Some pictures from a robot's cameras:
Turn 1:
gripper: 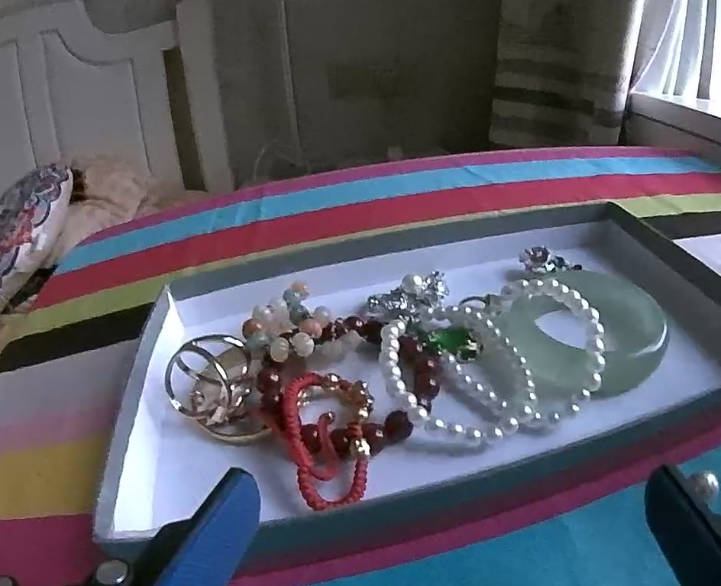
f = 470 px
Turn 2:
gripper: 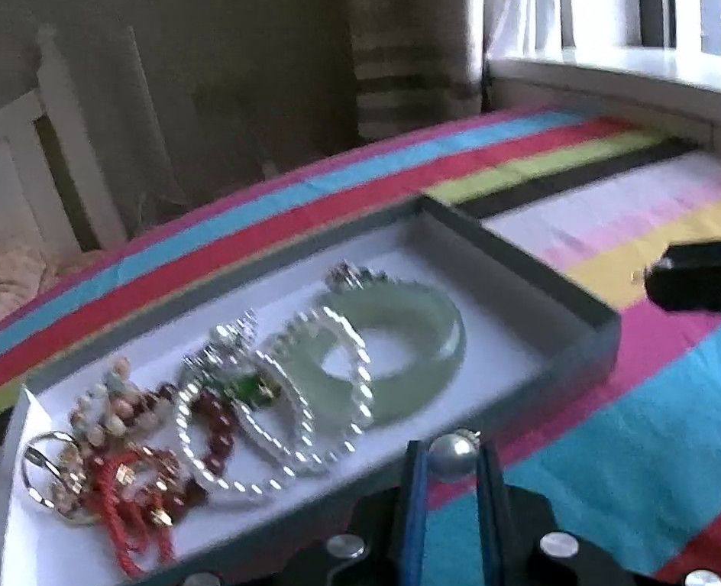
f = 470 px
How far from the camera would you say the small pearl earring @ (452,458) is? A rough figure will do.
Looks like 12 cm.

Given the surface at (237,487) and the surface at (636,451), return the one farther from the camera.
The surface at (237,487) is the farther one.

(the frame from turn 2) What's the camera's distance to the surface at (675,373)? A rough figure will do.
Estimated at 17 cm.

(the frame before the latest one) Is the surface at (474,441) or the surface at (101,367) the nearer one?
The surface at (474,441) is closest.

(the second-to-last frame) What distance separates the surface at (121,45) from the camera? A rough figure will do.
The surface at (121,45) sits about 91 cm away.

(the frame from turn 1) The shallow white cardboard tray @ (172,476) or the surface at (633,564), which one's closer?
The surface at (633,564) is in front.

